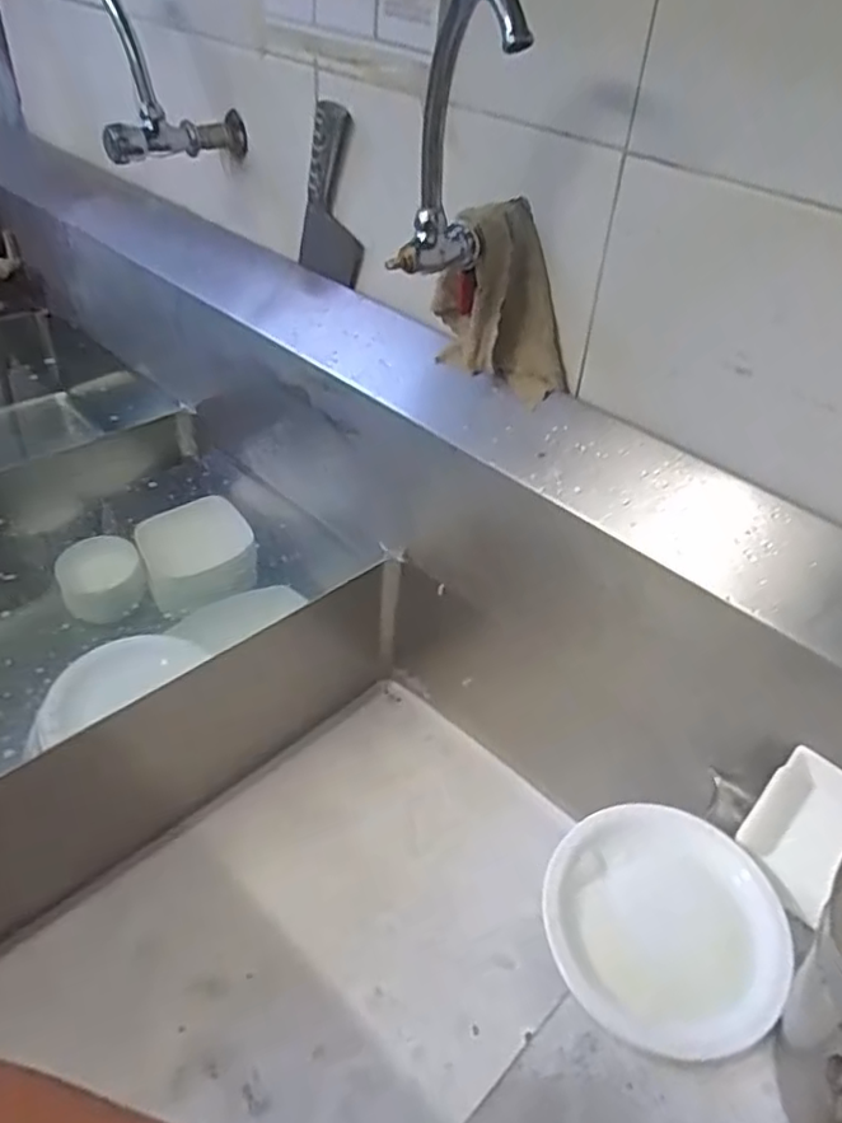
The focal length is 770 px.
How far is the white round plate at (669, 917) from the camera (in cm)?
60.0
